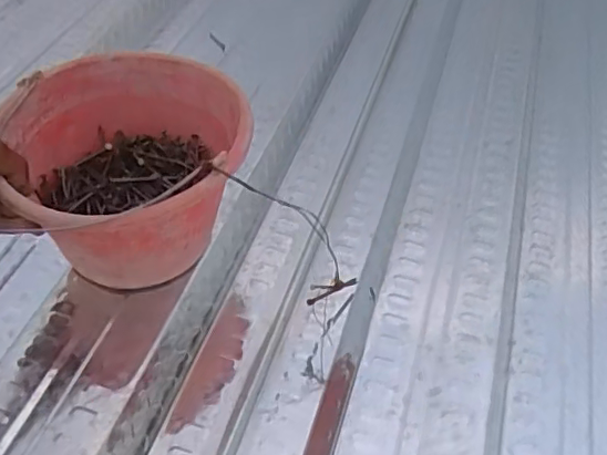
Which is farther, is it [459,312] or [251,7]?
[251,7]

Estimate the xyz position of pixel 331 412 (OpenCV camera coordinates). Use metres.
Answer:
(0.028, 0.182, 0.620)

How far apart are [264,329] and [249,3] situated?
693mm

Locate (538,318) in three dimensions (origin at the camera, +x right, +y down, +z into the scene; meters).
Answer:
(0.271, 0.104, 0.725)

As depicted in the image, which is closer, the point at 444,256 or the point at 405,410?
the point at 405,410

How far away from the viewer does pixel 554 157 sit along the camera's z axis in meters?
0.91

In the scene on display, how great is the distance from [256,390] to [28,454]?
21.5 cm

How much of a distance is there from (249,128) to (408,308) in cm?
24.7

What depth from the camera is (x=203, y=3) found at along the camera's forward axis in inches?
42.86

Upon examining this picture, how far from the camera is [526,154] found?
861 mm

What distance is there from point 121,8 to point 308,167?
1.456ft

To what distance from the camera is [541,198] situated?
842 millimetres

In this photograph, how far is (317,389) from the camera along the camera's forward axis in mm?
641

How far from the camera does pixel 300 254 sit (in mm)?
756

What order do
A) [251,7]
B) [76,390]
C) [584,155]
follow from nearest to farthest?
[76,390] → [584,155] → [251,7]

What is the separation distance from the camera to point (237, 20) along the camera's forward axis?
1115mm

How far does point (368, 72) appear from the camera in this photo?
106.0 centimetres

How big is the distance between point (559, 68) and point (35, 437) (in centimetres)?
95.4

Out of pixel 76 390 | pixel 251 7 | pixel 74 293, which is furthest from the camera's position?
pixel 251 7

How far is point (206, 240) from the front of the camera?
0.67 m

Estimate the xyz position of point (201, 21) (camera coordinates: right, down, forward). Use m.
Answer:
(-0.177, -0.357, 1.068)

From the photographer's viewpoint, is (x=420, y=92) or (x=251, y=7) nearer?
(x=420, y=92)

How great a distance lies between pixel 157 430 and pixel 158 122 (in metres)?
0.32
